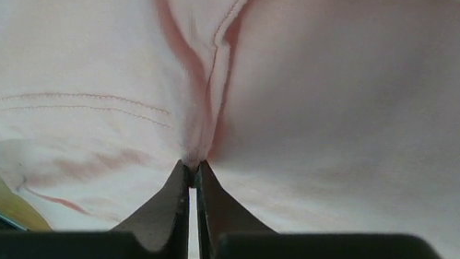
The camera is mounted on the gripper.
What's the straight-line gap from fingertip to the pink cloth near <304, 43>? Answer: 7.1 cm away.
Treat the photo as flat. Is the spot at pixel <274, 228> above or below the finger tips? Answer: The spot at pixel <274, 228> appears below the finger tips in the photo.
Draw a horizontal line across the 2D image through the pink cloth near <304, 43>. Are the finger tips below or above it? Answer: The finger tips appear below the pink cloth near <304, 43> in the 2D image.
